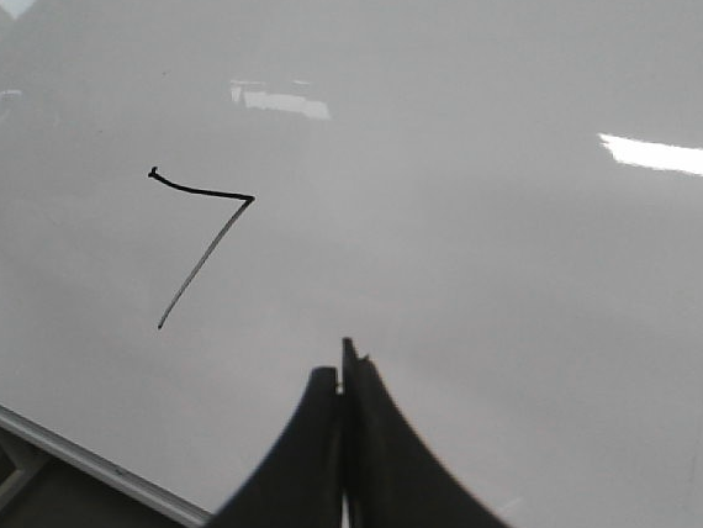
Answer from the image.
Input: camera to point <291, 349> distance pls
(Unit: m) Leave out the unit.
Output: 0.400
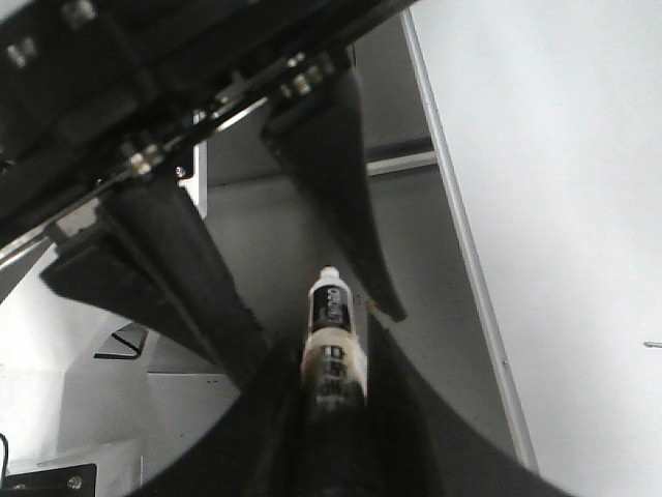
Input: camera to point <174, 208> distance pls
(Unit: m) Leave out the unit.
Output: 0.125
